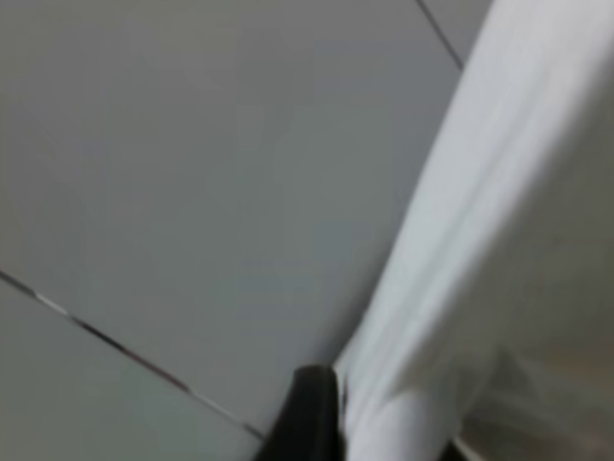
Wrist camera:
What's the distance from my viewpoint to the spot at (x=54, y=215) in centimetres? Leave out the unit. 38.9
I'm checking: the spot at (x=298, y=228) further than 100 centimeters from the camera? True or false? False
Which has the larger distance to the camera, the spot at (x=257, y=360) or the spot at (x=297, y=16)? spot at (x=257, y=360)
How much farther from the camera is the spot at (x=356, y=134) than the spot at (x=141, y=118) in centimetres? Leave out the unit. 9.3
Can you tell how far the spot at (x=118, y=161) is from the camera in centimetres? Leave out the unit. 39.7
